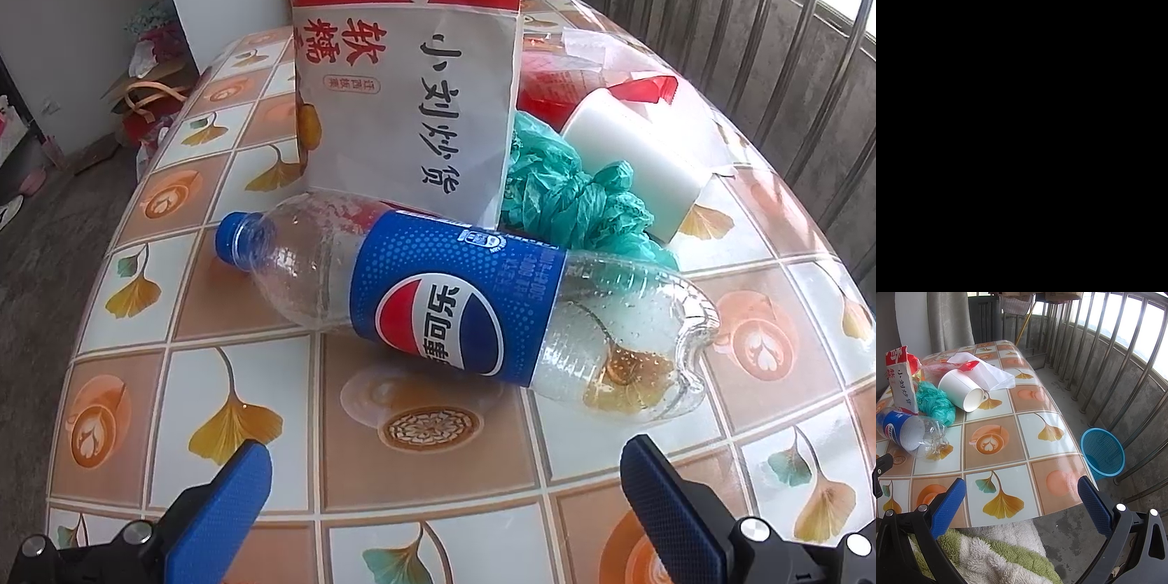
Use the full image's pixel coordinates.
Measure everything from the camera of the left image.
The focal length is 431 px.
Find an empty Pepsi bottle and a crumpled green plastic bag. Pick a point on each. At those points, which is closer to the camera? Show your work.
Empty Pepsi bottle: pixel (460, 313), depth ≈ 15.9 cm
Crumpled green plastic bag: pixel (578, 201), depth ≈ 19.8 cm
Compare the depths: 15.9 < 19.8
Closer: empty Pepsi bottle
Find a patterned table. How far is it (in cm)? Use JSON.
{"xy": [418, 551], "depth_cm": 16.0}
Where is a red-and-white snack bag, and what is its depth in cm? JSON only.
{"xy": [411, 89], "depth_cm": 17.4}
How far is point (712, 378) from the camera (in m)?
0.191
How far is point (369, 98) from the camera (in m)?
0.185
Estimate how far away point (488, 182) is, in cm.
19.9
